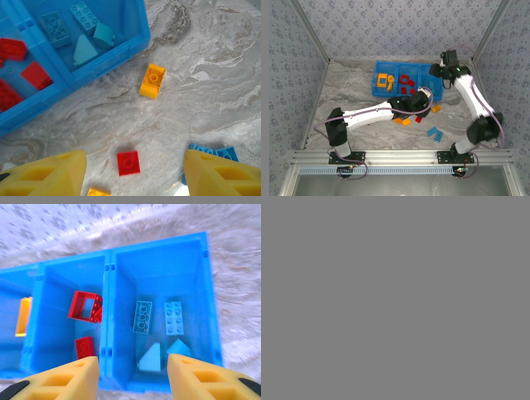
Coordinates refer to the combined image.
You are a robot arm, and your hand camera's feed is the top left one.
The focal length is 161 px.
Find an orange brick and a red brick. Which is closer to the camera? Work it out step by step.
Orange brick: pixel (152, 80), depth ~ 27.5 cm
Red brick: pixel (128, 163), depth ~ 23.5 cm
Comparison: 23.5 < 27.5
Closer to the camera: red brick
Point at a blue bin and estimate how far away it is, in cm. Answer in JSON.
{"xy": [138, 45], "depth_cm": 26.0}
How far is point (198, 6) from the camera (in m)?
0.36
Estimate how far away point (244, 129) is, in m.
0.28
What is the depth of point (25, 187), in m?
0.06
